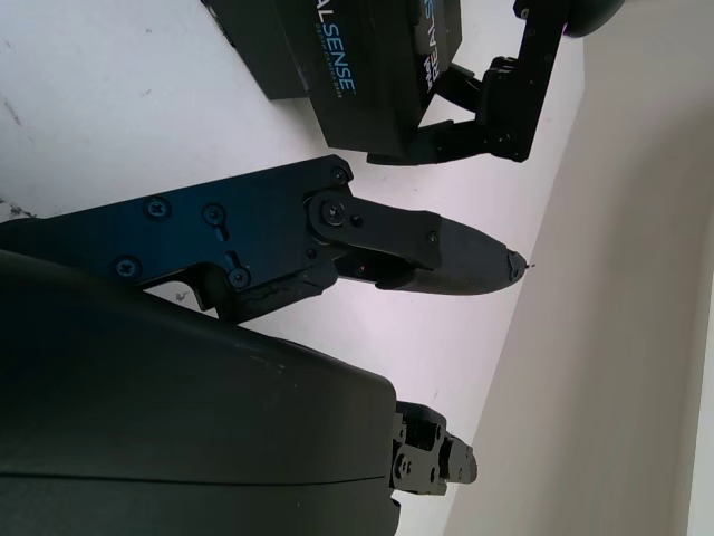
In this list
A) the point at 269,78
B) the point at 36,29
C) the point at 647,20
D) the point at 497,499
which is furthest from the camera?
the point at 647,20

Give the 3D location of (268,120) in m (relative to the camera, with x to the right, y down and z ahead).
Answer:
(-0.049, -0.074, 0.218)

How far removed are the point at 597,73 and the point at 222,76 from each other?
3.719 feet

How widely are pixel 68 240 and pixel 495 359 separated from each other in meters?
0.720

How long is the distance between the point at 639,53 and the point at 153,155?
1241mm

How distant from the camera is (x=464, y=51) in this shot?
395mm

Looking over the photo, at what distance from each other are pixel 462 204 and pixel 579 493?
2.028ft

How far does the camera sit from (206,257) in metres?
0.073

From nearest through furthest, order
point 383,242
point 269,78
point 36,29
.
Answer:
point 383,242, point 36,29, point 269,78

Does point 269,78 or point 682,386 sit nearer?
point 269,78

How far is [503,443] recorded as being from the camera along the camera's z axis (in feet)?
2.558

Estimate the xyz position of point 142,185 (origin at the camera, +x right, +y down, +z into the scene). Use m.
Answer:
(-0.088, -0.033, 0.172)

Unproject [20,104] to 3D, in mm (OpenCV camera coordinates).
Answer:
(-108, -51, 136)

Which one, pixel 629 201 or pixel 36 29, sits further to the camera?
pixel 629 201

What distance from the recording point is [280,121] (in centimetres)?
22.5

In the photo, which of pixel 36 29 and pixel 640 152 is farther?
pixel 640 152

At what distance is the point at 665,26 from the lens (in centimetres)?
103.4

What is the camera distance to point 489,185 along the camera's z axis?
518mm

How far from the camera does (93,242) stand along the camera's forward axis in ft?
0.206

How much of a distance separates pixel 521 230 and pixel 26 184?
64.5 cm

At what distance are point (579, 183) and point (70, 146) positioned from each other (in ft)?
3.467

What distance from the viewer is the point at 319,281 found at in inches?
3.46

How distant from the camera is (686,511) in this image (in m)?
0.670
